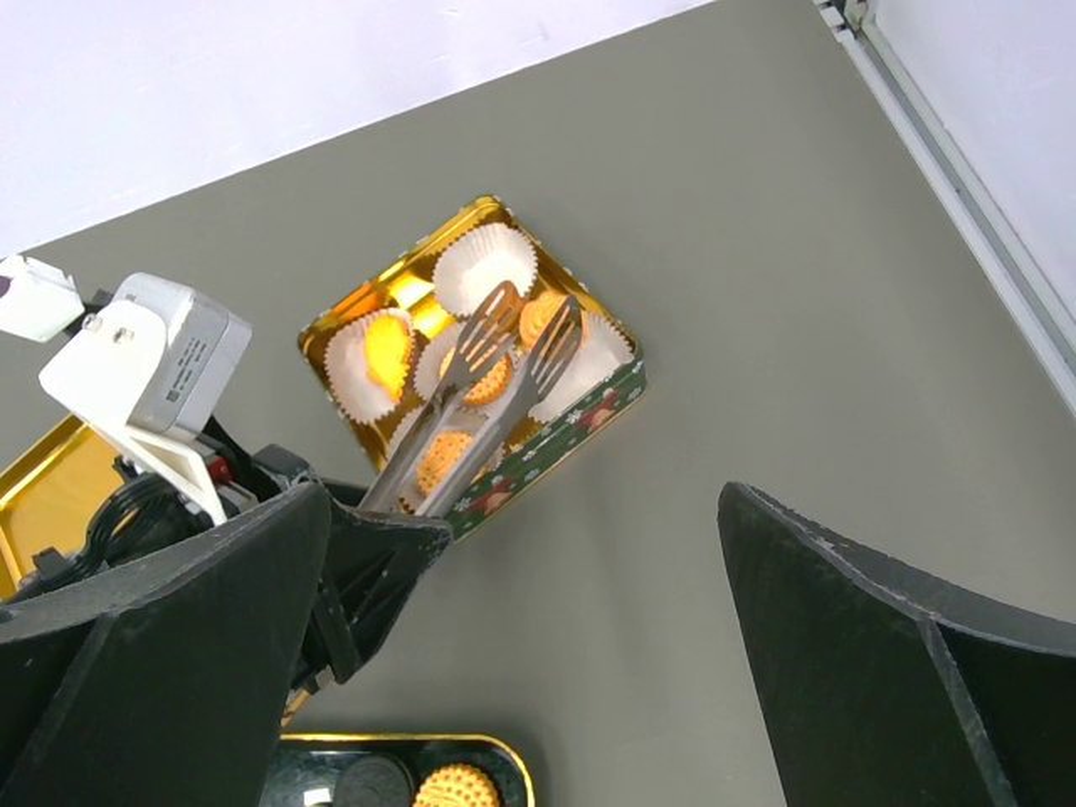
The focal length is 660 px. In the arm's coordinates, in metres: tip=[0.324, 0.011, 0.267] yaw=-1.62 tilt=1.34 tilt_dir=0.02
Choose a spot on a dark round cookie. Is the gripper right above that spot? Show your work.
Dark round cookie: at (375, 782)
Going straight down, the gripper lands at: (636, 638)
Gap right in the image ≈ -0.145 m
Gap up in the image ≈ -0.074 m
Image right, in the arm's axes = (cos(yaw), sin(yaw)) = (cos(-1.62), sin(-1.62)) = (-0.049, -0.999)
Image up, in the arm's axes = (-sin(yaw), cos(yaw)) = (0.999, -0.049)
Move = gap right · image right + gap up · image up = -0.145 · (-0.049, -0.999) + (-0.074) · (0.999, -0.049) = (-0.067, 0.148) m
Target = tip + move = (0.324, 0.011) + (-0.067, 0.148) = (0.257, 0.159) m
Distance to move = √((-0.067)² + 0.148²) = 0.162 m
Lined up (within 0.02 m)? 0.162 ≥ 0.02, so no
